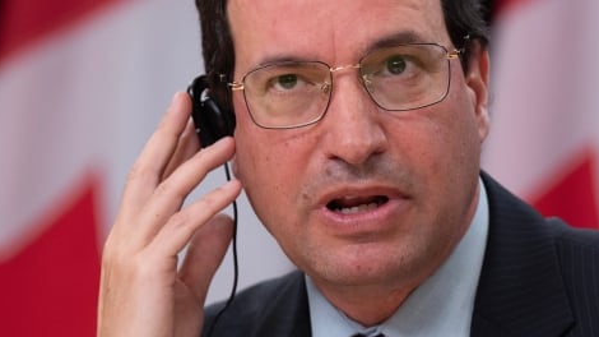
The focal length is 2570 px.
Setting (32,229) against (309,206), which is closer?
(309,206)

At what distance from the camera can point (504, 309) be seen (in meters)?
4.28

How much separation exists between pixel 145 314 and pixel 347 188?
0.48 m

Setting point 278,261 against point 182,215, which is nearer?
point 182,215

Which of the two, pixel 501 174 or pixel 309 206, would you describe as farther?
pixel 501 174

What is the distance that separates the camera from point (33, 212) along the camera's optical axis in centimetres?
730

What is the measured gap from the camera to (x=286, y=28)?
4148 millimetres

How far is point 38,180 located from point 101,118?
10.2 inches

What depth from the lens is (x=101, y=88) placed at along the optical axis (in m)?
7.39

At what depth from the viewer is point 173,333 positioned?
4417mm

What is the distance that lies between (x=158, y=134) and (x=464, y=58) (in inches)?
22.4

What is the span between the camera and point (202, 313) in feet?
15.1

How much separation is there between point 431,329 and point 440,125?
37cm

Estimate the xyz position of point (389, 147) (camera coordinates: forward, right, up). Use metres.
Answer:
(4.03, 0.14, 0.03)

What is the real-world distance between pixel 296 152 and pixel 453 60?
13.6 inches

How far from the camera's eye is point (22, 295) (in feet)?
23.9

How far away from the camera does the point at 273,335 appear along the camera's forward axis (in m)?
4.74

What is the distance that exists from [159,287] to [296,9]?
531mm

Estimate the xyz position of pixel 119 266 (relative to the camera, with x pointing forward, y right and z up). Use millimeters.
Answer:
(4363, -305, -165)

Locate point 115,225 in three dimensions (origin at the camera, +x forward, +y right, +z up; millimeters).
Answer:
(4507, -322, -99)

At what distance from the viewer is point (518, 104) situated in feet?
22.2
